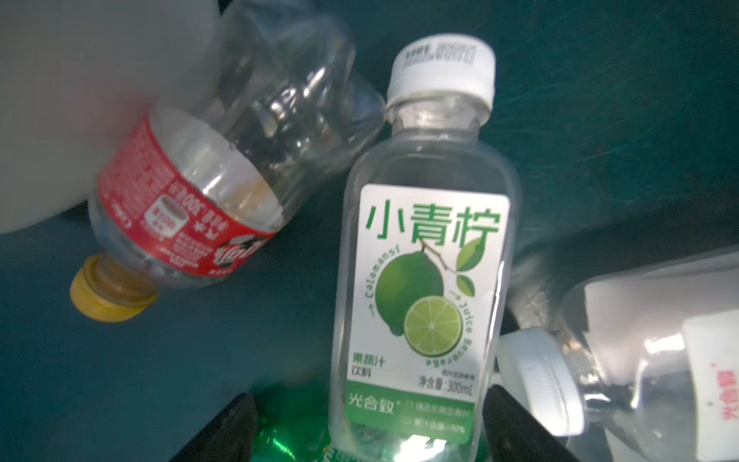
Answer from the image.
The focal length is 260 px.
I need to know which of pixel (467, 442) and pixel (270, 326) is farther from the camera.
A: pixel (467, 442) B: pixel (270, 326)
B
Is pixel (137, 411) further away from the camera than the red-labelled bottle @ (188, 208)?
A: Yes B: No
A
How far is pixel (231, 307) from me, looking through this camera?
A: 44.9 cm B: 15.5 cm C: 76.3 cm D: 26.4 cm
B
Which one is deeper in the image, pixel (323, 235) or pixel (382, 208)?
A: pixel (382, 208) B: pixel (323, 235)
B
